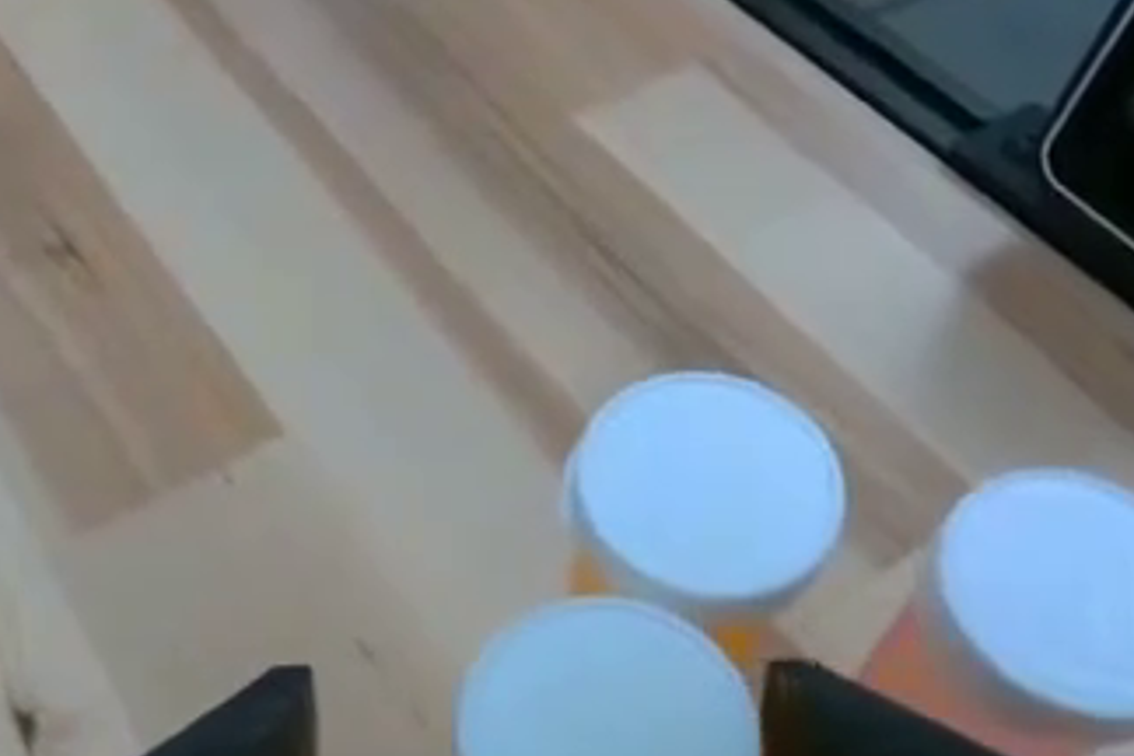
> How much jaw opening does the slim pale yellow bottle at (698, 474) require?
About 2.5cm
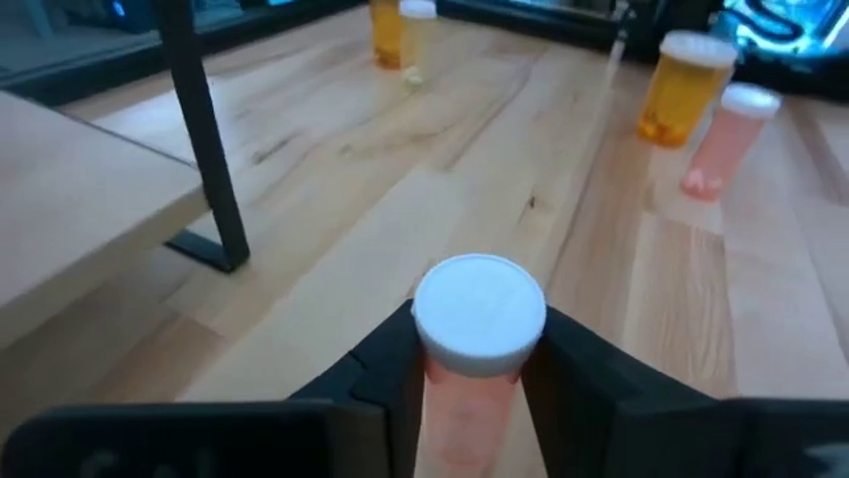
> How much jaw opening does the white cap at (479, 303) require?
About 2.5cm
